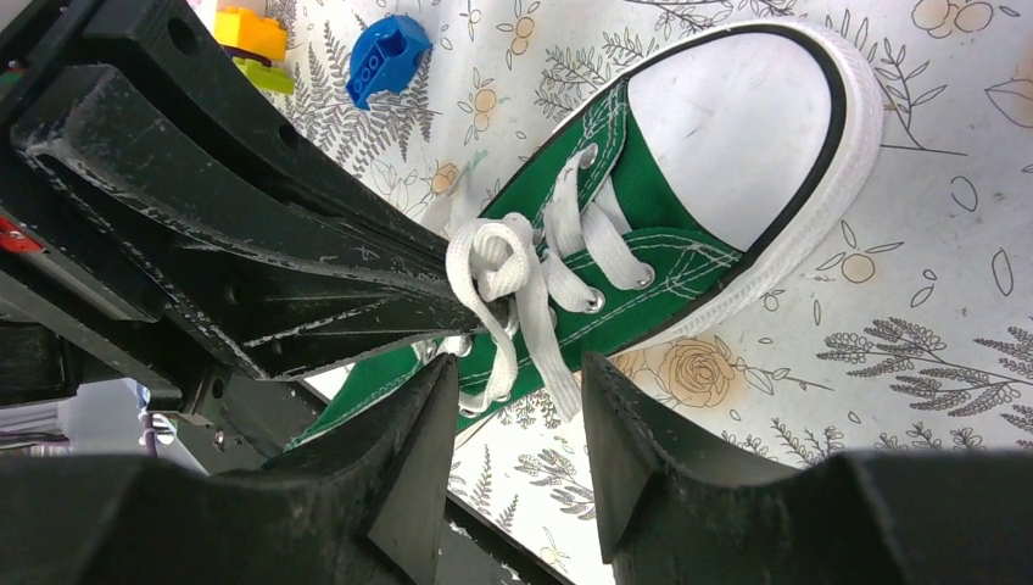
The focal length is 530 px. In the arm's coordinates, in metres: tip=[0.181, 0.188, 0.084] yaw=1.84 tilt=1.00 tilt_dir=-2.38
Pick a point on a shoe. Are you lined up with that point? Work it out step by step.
Shoe: at (690, 183)
Where the gripper would land if it went straight down: (629, 337)
Offset right in the image ~ 0.037 m
Offset up in the image ~ 0.051 m
Image right, in the arm's axes = (cos(yaw), sin(yaw)) = (cos(1.84), sin(1.84)) = (-0.266, 0.964)
Image up, in the arm's axes = (-sin(yaw), cos(yaw)) = (-0.964, -0.266)
Move = offset right * image right + offset up * image up = 0.037 * (-0.266, 0.964) + 0.051 * (-0.964, -0.266) = (-0.059, 0.022) m
New position = tip + move = (0.181, 0.188) + (-0.059, 0.022) = (0.122, 0.210) m
Length of the move = sqrt((-0.059)**2 + 0.022**2) = 0.063 m
Lined up (within 0.02 m)? 0.063 >= 0.02, so no
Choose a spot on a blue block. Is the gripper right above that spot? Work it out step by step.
Blue block: at (392, 43)
Where the gripper would land if it went straight down: (629, 337)
Offset right in the image ~ -0.124 m
Offset up in the image ~ 0.143 m
Image right, in the arm's axes = (cos(yaw), sin(yaw)) = (cos(1.84), sin(1.84)) = (-0.266, 0.964)
Image up, in the arm's axes = (-sin(yaw), cos(yaw)) = (-0.964, -0.266)
Move = offset right * image right + offset up * image up = -0.124 * (-0.266, 0.964) + 0.143 * (-0.964, -0.266) = (-0.105, -0.158) m
New position = tip + move = (0.181, 0.188) + (-0.105, -0.158) = (0.076, 0.030) m
Length of the move = sqrt((-0.105)**2 + (-0.158)**2) = 0.190 m
Lined up (within 0.02 m)? 0.190 >= 0.02, so no
